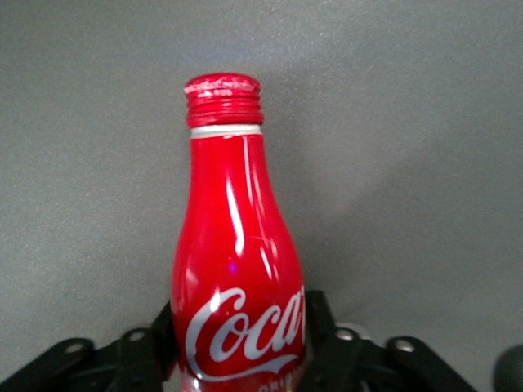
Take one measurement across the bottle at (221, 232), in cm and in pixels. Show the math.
Physical size ≈ 4.0 cm
Opposite edges: (181, 232), (288, 232)
Apparent size = 288 − 181 = 107 px
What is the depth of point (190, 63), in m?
0.143
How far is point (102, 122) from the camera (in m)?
0.144
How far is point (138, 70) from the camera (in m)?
0.143
